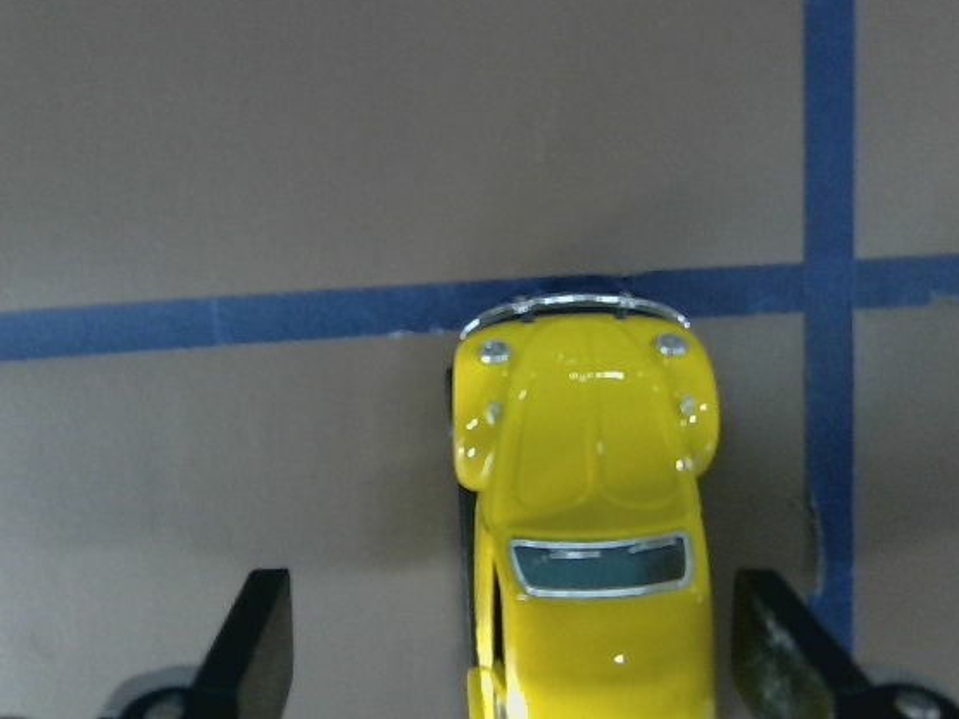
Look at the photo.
Prompt: For alignment with the yellow car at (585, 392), is a rightward move of the end effector required?
Response: yep

Prompt: What is the depth value of the yellow car? Measure in cm.
Response: 13.7 cm

